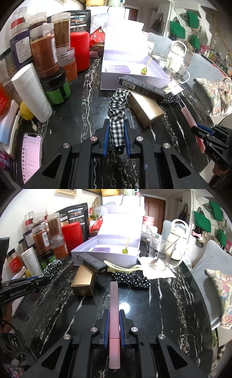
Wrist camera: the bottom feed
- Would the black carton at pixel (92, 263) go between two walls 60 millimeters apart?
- yes
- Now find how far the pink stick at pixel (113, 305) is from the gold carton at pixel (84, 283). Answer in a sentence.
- A straight line from the gold carton at pixel (84, 283) to the pink stick at pixel (113, 305) would be 92 millimeters long.
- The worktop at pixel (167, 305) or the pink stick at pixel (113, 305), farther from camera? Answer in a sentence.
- As for the worktop at pixel (167, 305) and the pink stick at pixel (113, 305), the farther away is the worktop.
